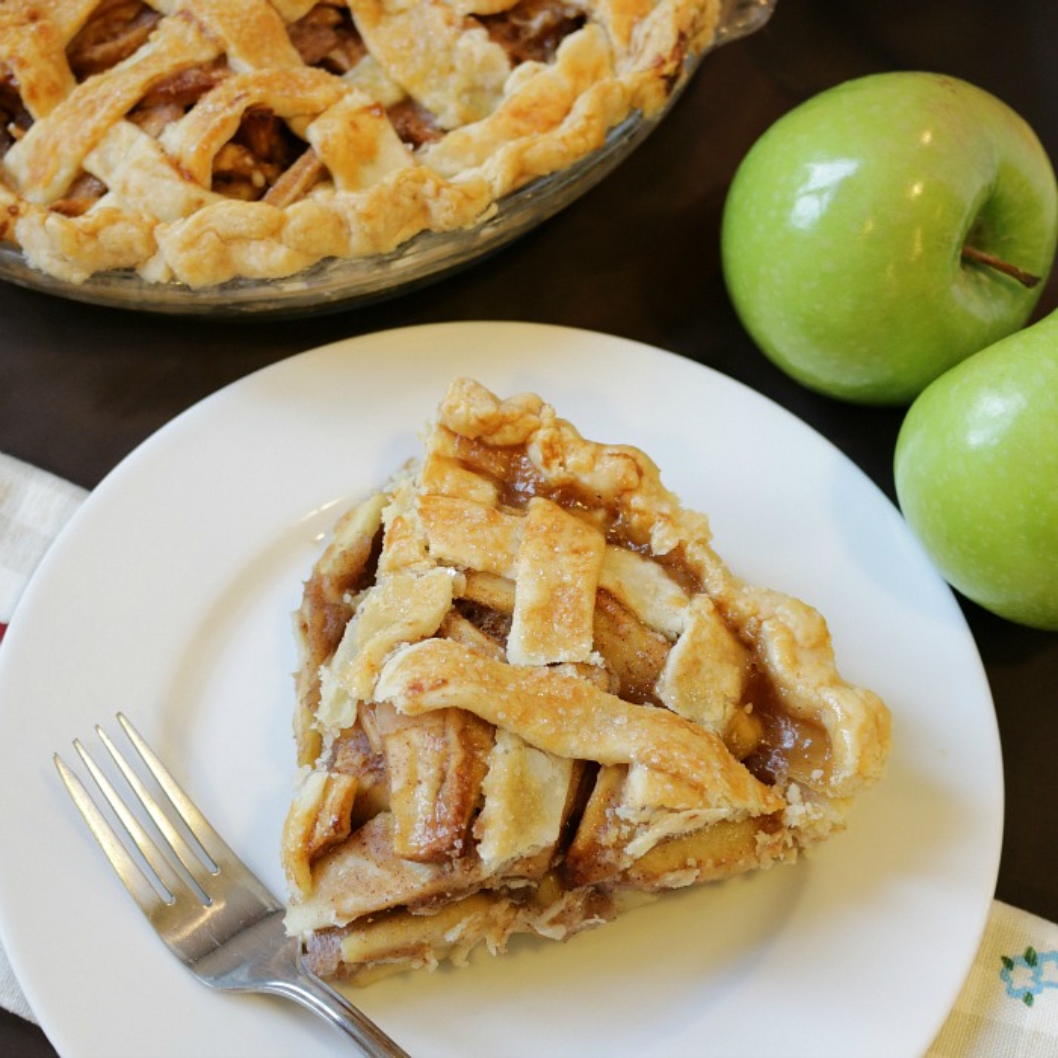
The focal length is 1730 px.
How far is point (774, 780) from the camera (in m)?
0.363
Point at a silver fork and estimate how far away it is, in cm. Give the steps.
Pixel: (206, 895)
Edges: (76, 741), (372, 1055)
Size in the image = √((372 - 76)² + (1055 - 741)²) = 432 px
Real size ≈ 9.1 cm
Distance = focal length · real size / size in the image = 1730 · 9.1 / 432 = 36.4 cm
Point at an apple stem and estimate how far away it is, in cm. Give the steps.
Pixel: (999, 266)
Edges: (963, 250), (1037, 281)
Size in the image = √((1037 - 963)² + (281 - 250)²) = 80 px
Real size ≈ 2.0 cm
Distance = focal length · real size / size in the image = 1730 · 2.0 / 80 = 43.2 cm
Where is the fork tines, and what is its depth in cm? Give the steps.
Pixel: (135, 822)
Edges: (79, 739), (203, 903)
Size in the image = √((203 - 79)² + (903 - 739)²) = 206 px
Real size ≈ 4.4 cm
Distance = focal length · real size / size in the image = 1730 · 4.4 / 206 = 37.0 cm
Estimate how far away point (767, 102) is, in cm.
50.1
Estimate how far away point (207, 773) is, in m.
0.388
